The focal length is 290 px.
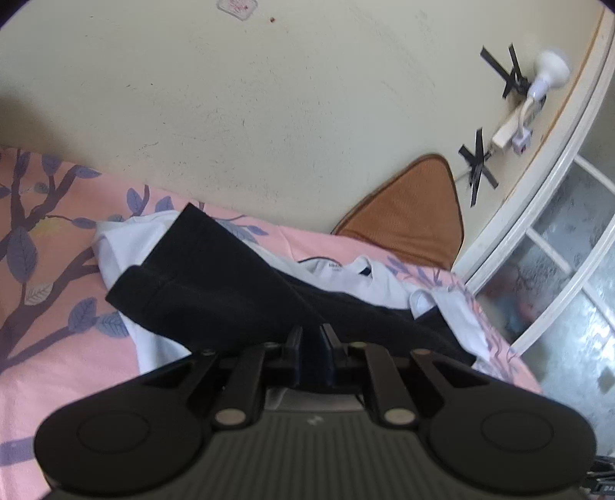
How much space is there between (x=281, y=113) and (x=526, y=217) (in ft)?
2.38

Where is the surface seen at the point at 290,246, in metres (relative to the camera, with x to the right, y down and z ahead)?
(-0.027, -0.018, 0.334)

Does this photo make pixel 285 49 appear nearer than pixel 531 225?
Yes

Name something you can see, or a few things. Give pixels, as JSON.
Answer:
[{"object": "stitched hem", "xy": [151, 286]}]

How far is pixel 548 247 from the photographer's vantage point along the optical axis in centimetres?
58.4

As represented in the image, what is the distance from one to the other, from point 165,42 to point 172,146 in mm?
111

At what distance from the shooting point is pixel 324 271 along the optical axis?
30.4cm

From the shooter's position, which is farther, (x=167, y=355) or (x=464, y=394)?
(x=167, y=355)

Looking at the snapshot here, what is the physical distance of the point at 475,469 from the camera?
0.04 metres

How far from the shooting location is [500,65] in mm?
333

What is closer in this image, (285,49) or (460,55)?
(285,49)

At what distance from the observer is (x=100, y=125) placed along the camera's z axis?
0.19 metres

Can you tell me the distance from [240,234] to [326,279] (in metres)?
0.10

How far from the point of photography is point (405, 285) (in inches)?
15.13

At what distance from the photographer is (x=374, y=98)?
12.18 inches

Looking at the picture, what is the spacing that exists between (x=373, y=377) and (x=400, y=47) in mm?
366

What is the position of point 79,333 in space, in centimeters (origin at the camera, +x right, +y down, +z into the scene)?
(-13.0, 3.9, 11.4)

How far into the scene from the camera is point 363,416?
0.06 meters
